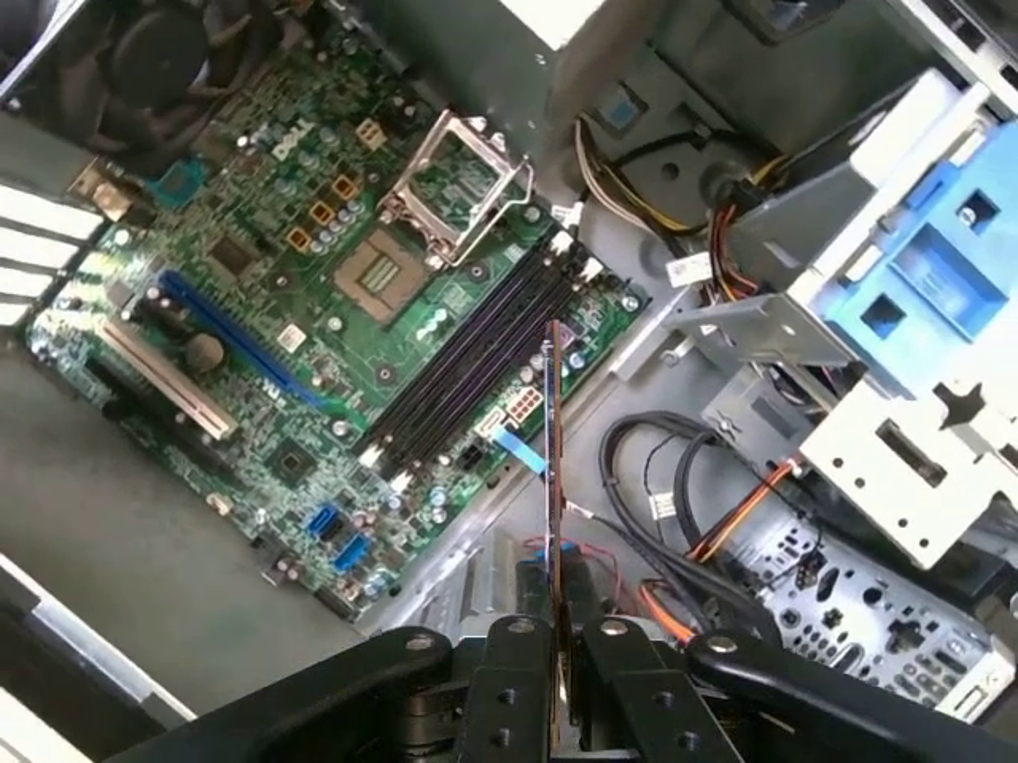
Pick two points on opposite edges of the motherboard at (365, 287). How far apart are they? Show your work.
Physical size ≈ 24.9 cm
Opposite edges: (182, 477), (502, 147)
Size in the image = √((502 - 182)² + (477 - 147)²) = 460 px
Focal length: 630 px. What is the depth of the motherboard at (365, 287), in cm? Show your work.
Depth = focal length · physical size / size in the image = 630 · 24.9 / 460 = 34.1 cm
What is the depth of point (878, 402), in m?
0.20
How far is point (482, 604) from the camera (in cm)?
25.4
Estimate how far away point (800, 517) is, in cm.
35.9
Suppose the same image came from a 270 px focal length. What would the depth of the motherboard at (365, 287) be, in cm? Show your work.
Depth = focal length · physical size / size in the image = 270 · 24.9 / 460 = 14.6 cm
